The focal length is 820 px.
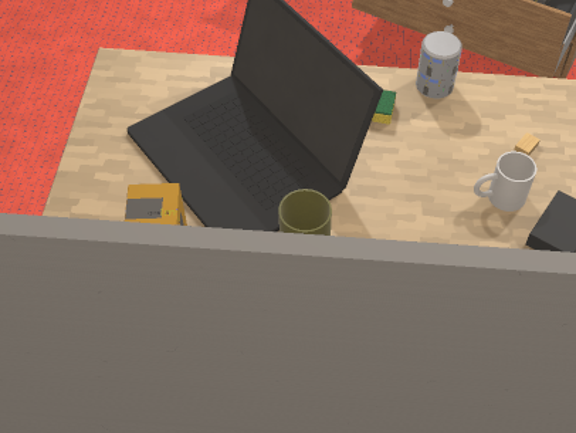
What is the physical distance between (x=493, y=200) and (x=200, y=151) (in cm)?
52.2

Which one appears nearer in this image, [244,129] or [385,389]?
[385,389]

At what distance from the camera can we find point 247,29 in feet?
4.896

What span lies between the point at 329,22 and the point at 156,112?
49.64 inches

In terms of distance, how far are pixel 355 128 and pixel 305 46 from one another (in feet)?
0.554

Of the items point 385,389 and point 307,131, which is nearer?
point 385,389

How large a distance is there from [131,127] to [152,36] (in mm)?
1186

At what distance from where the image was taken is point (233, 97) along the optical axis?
1.541 meters

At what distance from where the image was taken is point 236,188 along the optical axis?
1.415 meters

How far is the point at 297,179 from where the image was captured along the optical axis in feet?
4.668

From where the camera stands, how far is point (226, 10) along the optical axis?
267.5cm

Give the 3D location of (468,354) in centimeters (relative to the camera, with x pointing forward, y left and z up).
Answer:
(73.6, -16.5, -12.5)

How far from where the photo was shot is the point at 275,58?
1.452 m

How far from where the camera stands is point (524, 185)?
1335 mm

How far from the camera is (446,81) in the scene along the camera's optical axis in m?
1.513

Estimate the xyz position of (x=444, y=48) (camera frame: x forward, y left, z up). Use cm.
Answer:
(147.4, -28.6, 30.6)

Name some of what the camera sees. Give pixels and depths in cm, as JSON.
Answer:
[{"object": "box", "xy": [562, 225], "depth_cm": 133.3}, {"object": "laptop", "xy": [264, 122], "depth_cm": 150.3}, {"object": "mug", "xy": [507, 189], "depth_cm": 134.9}, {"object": "can", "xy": [439, 64], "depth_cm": 147.6}]
